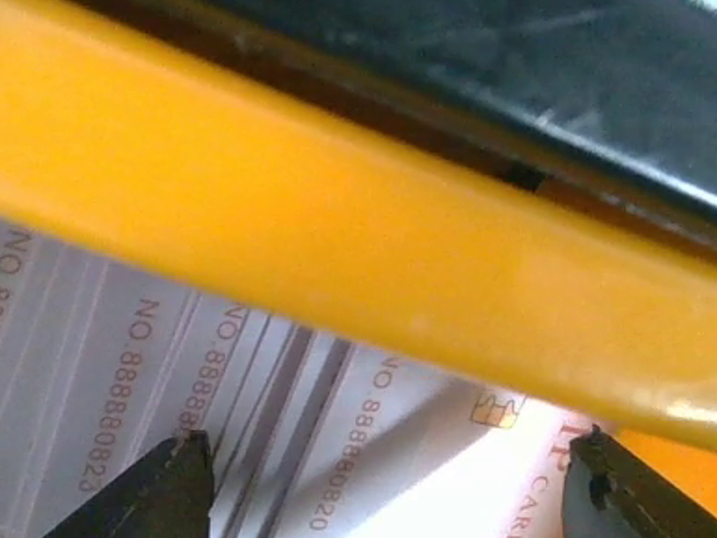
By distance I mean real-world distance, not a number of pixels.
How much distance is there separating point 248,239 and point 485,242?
0.47 inches

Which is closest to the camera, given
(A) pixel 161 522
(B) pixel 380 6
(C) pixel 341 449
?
(B) pixel 380 6

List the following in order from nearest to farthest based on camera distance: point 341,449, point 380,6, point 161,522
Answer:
point 380,6, point 161,522, point 341,449

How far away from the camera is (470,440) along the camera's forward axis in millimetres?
109

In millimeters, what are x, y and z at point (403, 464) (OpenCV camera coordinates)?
(7, 28, 107)

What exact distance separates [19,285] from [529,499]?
0.080 metres

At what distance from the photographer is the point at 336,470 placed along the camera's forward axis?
4.11 inches

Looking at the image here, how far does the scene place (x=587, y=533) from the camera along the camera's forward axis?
8.9cm

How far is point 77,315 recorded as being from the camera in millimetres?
88

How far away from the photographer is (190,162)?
0.035 m

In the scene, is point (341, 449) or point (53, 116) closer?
point (53, 116)

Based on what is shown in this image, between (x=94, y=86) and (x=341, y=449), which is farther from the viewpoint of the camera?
(x=341, y=449)

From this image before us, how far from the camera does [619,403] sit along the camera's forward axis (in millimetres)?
41

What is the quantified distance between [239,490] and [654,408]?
0.235 feet

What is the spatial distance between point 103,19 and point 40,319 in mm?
62

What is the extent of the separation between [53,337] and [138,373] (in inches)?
0.43

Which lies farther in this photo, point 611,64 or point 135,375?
point 135,375

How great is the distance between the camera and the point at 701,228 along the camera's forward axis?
0.038m

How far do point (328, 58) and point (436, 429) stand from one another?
82 millimetres

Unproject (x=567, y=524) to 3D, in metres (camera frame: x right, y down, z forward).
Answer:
(0.028, 0.034, 0.099)

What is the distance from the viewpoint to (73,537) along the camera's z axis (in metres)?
0.069

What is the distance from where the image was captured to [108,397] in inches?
3.65

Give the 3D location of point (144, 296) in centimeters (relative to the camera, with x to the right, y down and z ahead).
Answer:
(-2.6, 0.3, 8.9)
